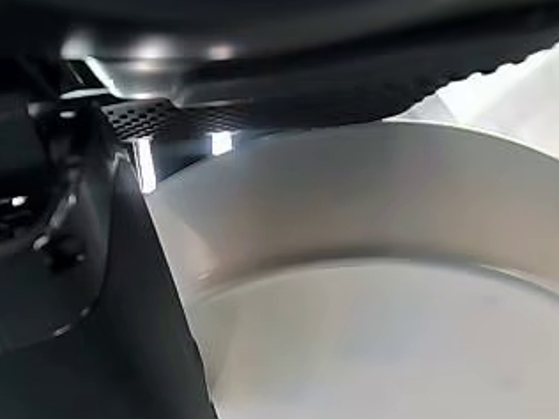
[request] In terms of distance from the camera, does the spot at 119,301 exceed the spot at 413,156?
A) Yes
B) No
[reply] B
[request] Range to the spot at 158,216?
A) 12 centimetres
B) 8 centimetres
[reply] A
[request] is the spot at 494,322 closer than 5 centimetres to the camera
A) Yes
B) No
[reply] B
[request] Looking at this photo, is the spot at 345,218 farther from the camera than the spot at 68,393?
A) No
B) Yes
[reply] B
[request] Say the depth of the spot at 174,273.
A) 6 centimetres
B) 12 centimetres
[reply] B
